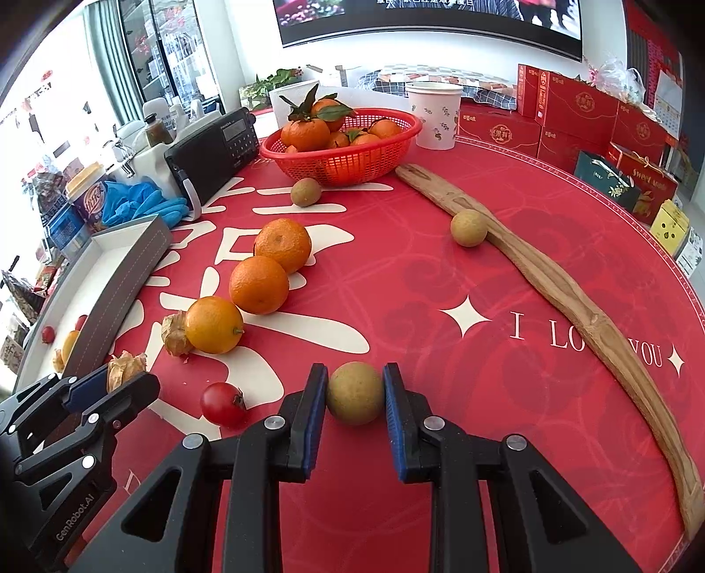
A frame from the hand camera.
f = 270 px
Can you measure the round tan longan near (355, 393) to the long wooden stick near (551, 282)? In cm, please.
~14 centimetres
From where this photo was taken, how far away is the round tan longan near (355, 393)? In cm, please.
~10 centimetres
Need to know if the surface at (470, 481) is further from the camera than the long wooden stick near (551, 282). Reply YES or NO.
NO
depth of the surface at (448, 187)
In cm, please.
~22 centimetres
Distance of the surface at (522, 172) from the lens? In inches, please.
~10 inches
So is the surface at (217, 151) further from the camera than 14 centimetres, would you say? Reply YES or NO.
YES
